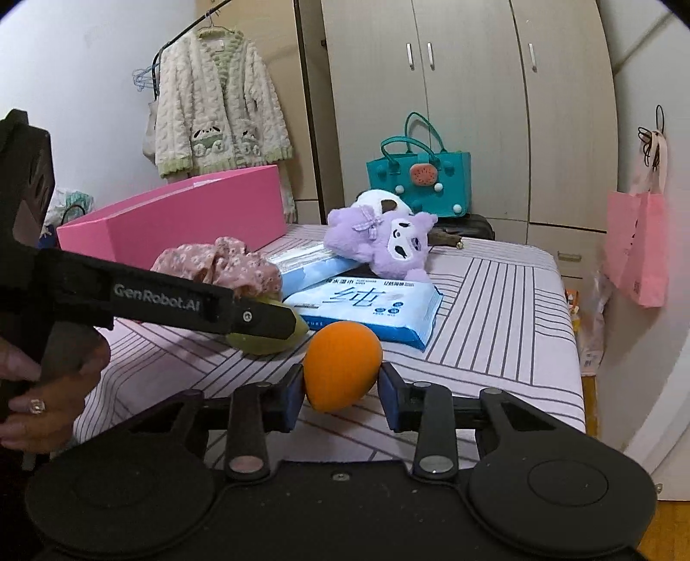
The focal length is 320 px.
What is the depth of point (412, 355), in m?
0.206
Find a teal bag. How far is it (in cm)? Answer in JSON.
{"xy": [406, 174], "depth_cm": 91.6}
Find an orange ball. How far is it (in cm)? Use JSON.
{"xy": [343, 357], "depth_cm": 13.6}
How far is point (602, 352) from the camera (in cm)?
85.5
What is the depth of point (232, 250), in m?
0.220
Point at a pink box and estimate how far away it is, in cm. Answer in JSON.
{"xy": [238, 203], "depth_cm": 38.8}
